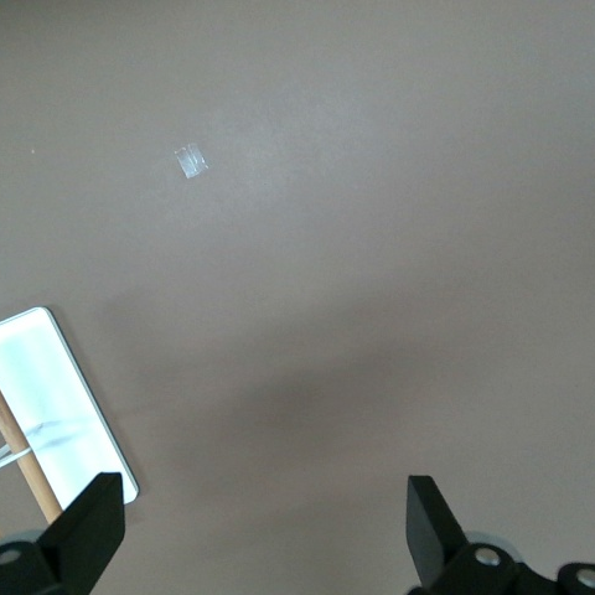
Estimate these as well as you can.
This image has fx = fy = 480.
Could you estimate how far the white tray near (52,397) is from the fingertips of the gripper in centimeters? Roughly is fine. Roughly 45 centimetres
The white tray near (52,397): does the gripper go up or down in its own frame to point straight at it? Down
